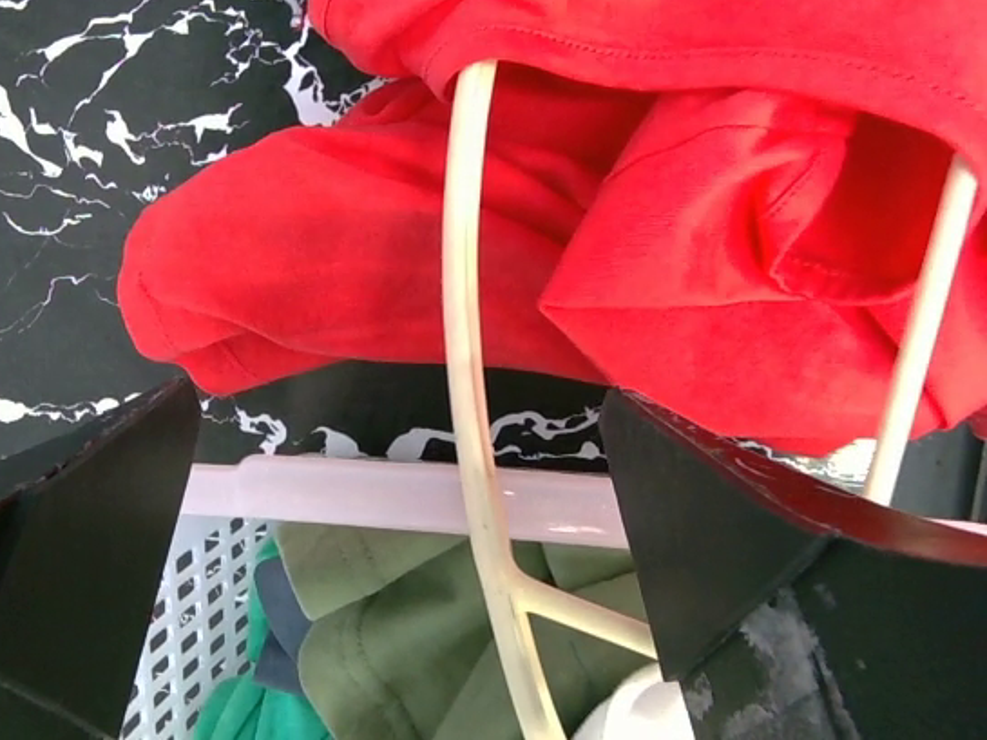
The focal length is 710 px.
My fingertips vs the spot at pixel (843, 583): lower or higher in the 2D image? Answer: higher
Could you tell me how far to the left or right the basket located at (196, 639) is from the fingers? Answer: left by 0.072 meters
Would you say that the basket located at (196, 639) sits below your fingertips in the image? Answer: yes
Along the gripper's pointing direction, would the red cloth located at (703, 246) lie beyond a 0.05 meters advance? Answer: no
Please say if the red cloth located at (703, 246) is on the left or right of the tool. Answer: right
